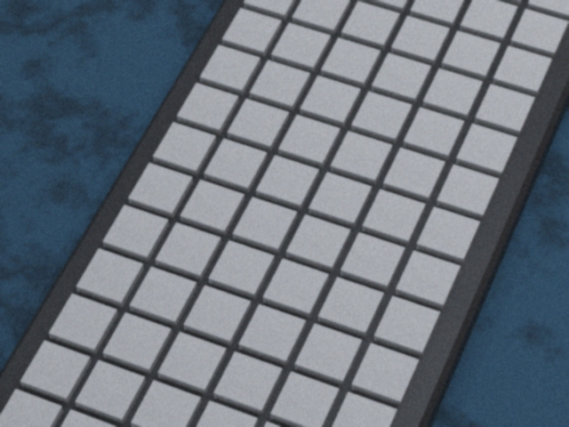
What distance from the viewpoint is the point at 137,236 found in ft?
1.883

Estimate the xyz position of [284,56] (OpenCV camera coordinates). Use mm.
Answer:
(0, -55, 619)

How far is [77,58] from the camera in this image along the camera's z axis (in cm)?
64.2

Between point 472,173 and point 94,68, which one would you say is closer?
point 472,173

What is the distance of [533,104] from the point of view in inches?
23.91

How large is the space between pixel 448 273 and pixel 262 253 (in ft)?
0.198

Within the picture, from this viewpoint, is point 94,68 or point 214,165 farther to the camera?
point 94,68

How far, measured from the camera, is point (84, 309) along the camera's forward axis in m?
0.558

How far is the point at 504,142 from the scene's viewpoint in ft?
1.949

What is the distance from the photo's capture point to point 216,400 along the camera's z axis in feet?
1.773

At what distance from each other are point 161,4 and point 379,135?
0.363 feet

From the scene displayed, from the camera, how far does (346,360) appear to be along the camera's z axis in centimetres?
54.5

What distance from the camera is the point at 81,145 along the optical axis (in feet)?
2.029

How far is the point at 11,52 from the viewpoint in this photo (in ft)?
2.116

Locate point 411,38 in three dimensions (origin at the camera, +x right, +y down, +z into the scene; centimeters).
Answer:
(4.5, -6.2, 62.2)

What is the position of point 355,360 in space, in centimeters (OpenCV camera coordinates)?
(2.2, 4.6, 54.8)

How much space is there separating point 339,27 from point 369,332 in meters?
0.129

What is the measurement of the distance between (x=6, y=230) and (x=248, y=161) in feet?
0.282

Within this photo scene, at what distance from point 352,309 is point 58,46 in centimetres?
16.6

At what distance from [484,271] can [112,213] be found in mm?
124
